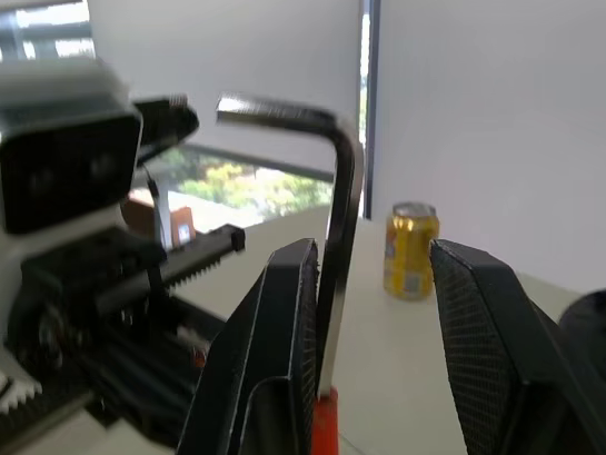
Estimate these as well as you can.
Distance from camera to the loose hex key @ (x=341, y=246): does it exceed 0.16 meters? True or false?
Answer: false
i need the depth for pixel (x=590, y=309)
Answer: Roughly 41.7 centimeters.
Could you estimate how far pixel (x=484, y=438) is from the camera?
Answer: Close to 6.7 centimeters.
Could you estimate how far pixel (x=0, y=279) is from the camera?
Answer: The camera is 13.7 centimeters from pixel (x=0, y=279).
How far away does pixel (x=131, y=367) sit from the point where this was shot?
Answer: 12.5 centimeters or so.
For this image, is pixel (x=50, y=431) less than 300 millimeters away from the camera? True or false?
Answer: true
